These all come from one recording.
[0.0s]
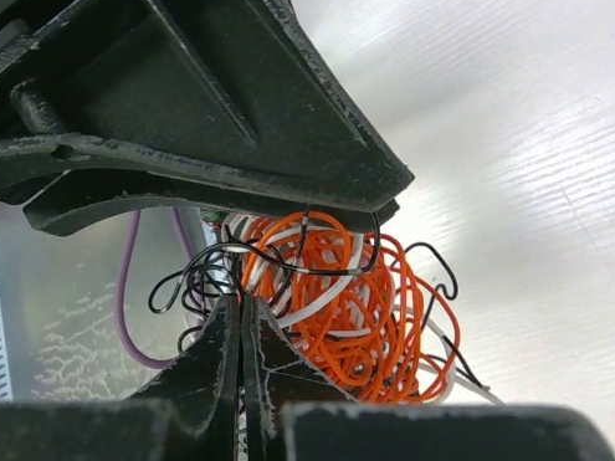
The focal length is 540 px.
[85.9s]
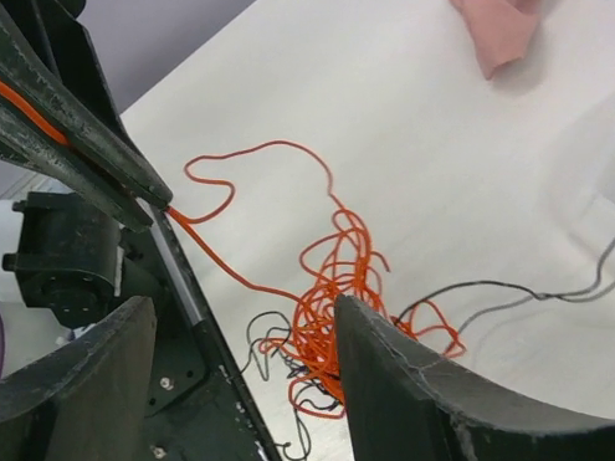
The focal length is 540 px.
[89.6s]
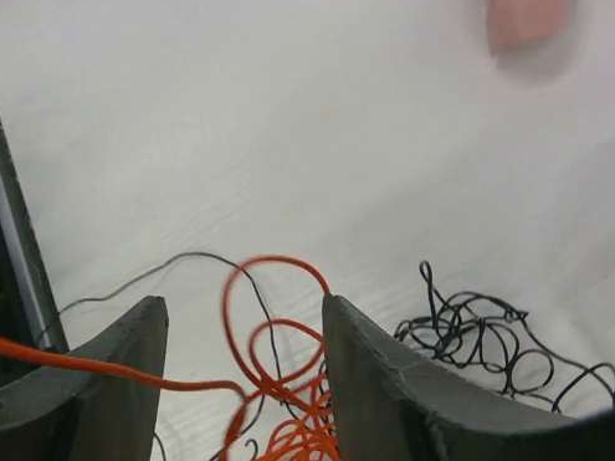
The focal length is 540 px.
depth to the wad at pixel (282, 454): 0.26 metres
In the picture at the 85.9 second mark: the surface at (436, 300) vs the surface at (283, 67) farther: the surface at (283, 67)
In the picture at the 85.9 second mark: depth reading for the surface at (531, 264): 0.37 metres
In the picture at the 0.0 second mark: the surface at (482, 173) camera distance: 0.35 metres
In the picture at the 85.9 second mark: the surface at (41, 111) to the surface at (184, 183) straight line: 0.43 metres
